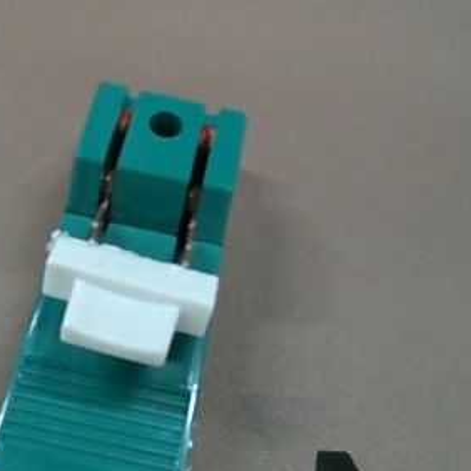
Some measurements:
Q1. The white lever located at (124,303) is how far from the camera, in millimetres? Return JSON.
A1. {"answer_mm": 138}

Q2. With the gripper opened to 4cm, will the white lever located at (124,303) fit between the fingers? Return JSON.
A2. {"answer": true}

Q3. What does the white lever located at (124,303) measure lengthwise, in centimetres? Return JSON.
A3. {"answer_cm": 3.7}

